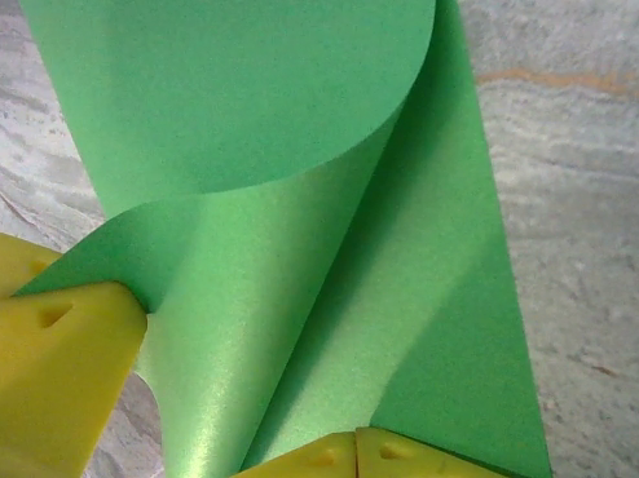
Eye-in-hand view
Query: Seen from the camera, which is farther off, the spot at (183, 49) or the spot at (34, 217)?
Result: the spot at (34, 217)
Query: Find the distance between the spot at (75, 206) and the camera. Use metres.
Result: approx. 0.141 m
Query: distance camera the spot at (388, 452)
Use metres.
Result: approx. 0.080 m
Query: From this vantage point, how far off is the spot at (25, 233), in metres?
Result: approx. 0.174 m
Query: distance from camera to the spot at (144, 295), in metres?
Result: approx. 0.105 m
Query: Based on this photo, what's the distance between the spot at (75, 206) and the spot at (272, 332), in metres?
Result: approx. 0.081 m
